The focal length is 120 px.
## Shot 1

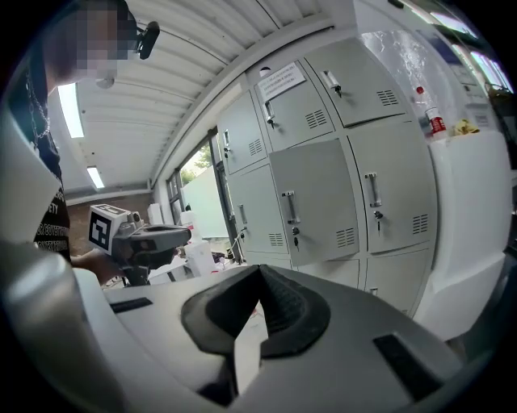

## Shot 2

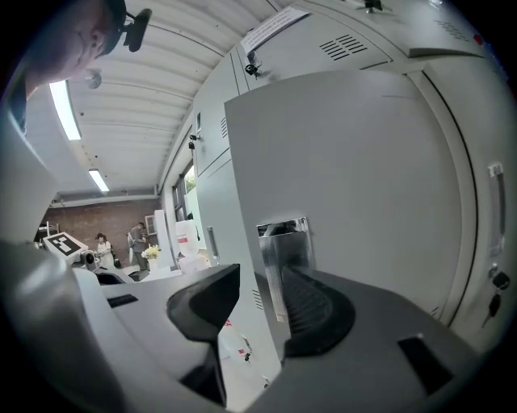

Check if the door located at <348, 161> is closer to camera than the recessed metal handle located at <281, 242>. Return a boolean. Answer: True
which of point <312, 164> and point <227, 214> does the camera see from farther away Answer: Point <227, 214>
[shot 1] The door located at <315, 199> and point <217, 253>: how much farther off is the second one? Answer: 1663 mm
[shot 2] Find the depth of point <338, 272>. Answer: 99 mm
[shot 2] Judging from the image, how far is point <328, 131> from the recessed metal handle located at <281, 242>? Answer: 101 mm
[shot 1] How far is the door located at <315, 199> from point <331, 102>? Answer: 376 mm
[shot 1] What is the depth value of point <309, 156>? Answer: 379 mm
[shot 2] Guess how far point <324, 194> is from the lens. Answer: 83 mm
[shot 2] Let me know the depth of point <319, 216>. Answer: 100 mm
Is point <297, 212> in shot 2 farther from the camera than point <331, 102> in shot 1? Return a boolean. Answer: False
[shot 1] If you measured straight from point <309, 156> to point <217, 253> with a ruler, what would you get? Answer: 2166 mm
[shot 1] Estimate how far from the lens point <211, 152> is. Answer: 1785 mm
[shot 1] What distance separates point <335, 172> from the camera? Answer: 366 mm
